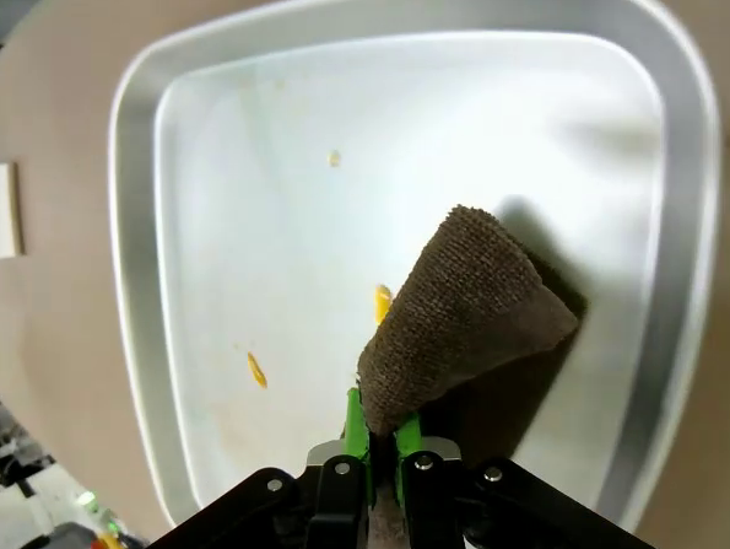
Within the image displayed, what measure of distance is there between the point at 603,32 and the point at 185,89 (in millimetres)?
214

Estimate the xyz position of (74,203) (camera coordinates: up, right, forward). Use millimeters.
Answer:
(61, -245, 320)

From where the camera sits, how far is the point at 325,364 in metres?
0.22

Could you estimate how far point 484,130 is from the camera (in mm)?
162

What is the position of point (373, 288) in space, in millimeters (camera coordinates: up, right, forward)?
(-6, 4, 199)

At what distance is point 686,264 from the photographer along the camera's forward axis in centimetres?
12.6

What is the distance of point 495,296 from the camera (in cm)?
11.9

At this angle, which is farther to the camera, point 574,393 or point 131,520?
point 131,520

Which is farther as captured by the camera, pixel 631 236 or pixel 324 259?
pixel 324 259

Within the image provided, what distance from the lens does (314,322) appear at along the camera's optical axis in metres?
0.22

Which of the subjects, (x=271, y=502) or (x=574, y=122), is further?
(x=574, y=122)

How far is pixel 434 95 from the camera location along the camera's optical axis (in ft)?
0.55

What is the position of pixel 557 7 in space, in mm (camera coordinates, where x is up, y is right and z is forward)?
(92, 66, 126)

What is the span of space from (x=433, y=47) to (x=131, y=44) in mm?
218

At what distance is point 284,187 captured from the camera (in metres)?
0.21

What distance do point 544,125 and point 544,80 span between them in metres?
0.02

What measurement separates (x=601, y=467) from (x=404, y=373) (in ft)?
0.36

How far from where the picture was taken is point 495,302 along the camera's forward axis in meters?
0.12

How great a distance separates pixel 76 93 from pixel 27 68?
0.15 metres

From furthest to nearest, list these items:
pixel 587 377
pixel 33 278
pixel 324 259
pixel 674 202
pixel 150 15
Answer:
pixel 33 278, pixel 150 15, pixel 324 259, pixel 587 377, pixel 674 202

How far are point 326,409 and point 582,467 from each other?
129 millimetres

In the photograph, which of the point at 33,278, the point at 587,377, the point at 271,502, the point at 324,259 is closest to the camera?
the point at 271,502

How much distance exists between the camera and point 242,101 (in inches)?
8.38
